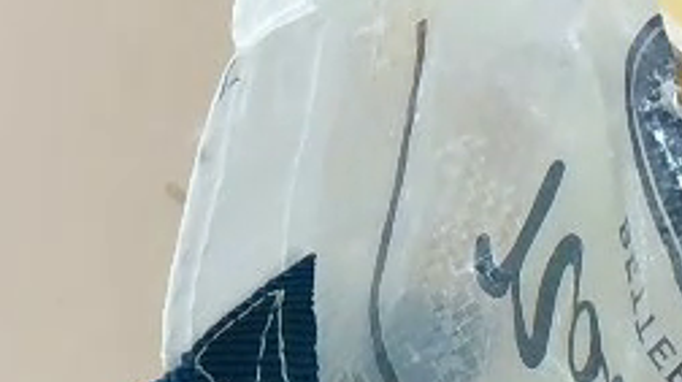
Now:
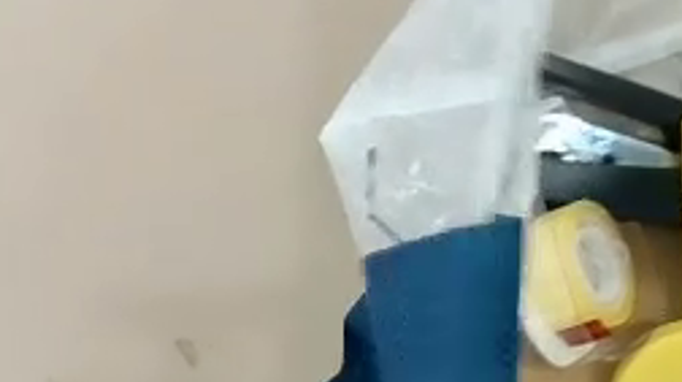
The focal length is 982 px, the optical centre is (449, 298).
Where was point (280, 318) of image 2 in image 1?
hidden
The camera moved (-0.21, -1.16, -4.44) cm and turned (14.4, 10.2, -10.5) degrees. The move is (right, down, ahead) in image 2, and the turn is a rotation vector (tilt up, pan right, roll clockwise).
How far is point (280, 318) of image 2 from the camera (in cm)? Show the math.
In image 1: hidden, so can't triangulate
Depth ≈ 39.4 cm
